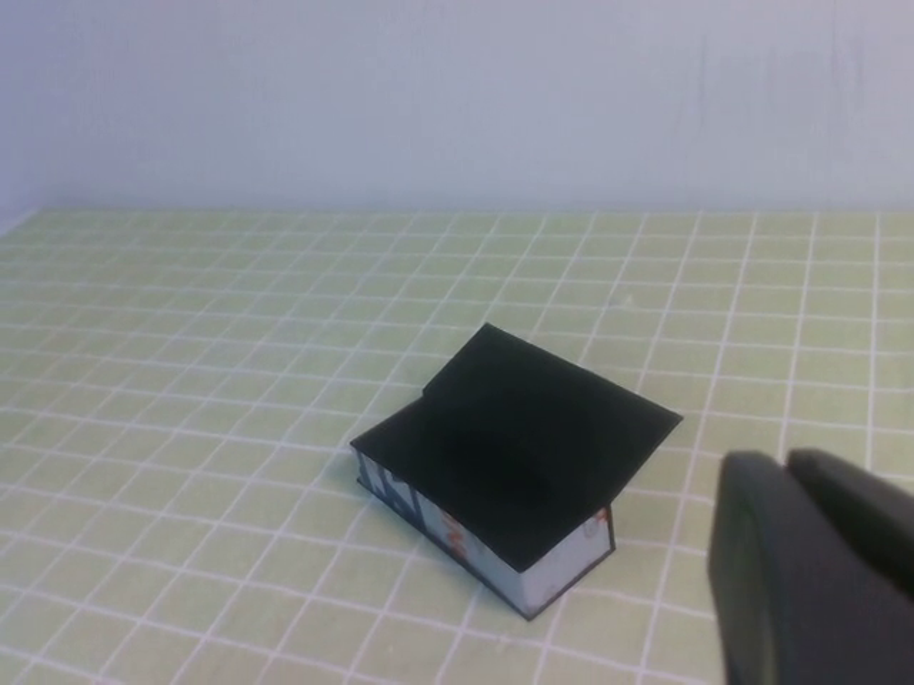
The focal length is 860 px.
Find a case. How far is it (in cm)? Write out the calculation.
Pixel: (514, 454)
Edges: (440, 547), (584, 370)
Span in pixels = sqrt((584 - 440)**2 + (547 - 370)**2) = 228 px
Physical span ~ 13.8 cm
Depth = focal length * physical span / span in pixels = 860 * 13.8 / 228 = 52.1 cm
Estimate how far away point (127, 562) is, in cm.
55.3
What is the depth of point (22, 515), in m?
0.61
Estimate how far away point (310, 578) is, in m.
0.51
